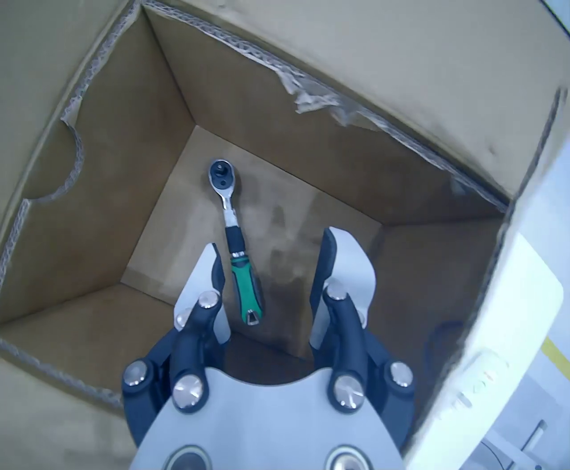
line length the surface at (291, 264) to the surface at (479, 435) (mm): 492
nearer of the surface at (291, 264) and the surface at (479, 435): surface at (291, 264)
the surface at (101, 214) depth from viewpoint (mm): 184
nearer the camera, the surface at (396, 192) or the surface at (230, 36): surface at (230, 36)
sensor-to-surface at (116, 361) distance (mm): 146
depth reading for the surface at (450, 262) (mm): 179
